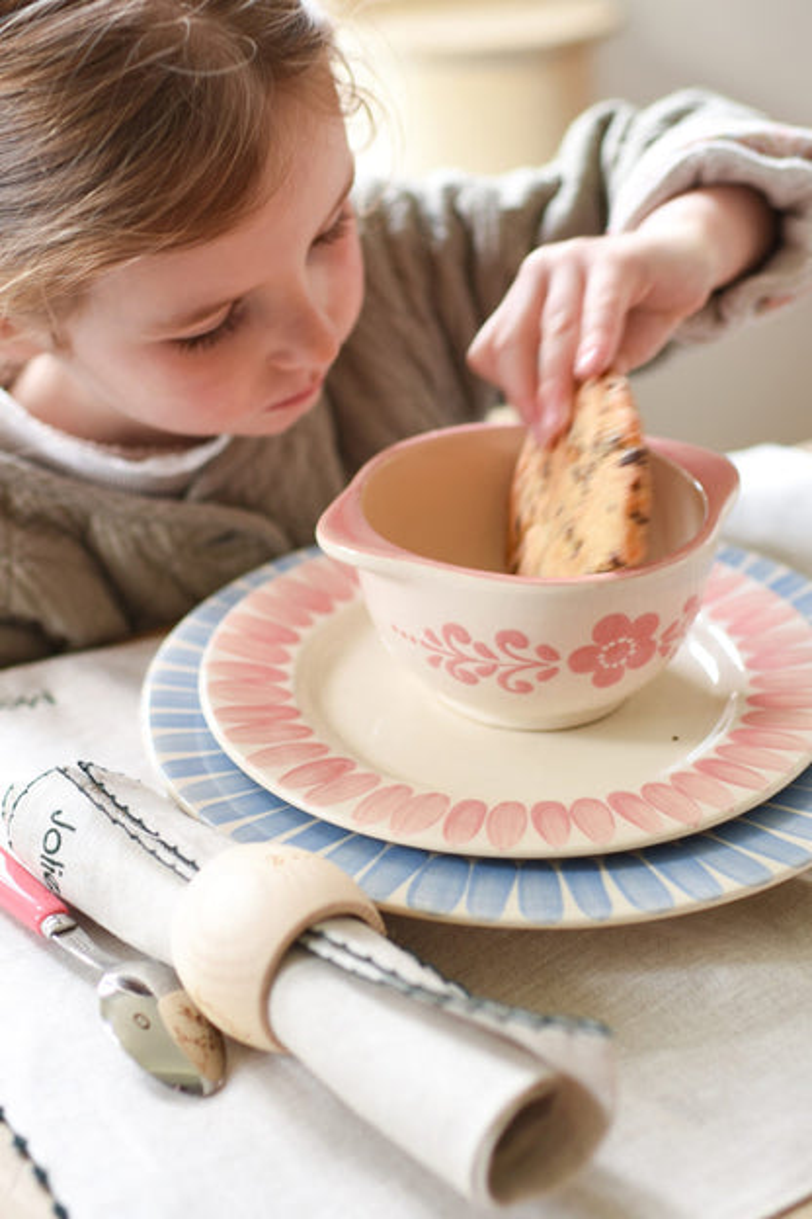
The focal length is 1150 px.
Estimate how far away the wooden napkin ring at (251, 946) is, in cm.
38.3
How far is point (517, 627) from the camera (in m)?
0.51
